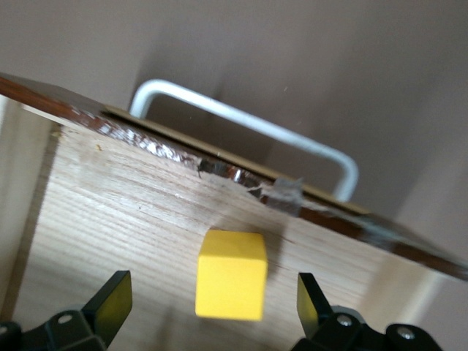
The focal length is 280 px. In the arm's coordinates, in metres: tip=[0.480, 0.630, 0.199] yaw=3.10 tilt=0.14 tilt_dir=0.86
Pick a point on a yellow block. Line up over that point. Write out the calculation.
Yellow block: pixel (232, 263)
Spot straight below the gripper: (223, 252)
Error right in the image ≈ 0.006 m
Error up in the image ≈ -0.006 m
Image right, in the arm's axes = (cos(yaw), sin(yaw)) = (cos(3.10), sin(3.10)) = (-0.999, 0.042)
Image up, in the arm's axes = (-sin(yaw), cos(yaw)) = (-0.042, -0.999)
Move = error right · image right + error up · image up = 0.006 · (-0.999, 0.042) + (-0.006) · (-0.042, -0.999) = (-0.006, 0.006) m
Target = tip + move = (0.480, 0.630) + (-0.006, 0.006) = (0.474, 0.636) m
Distance to move = √((-0.006)² + 0.006²) = 0.008 m
Already lined up (within 0.02 m)? 0.008 < 0.02, so yes
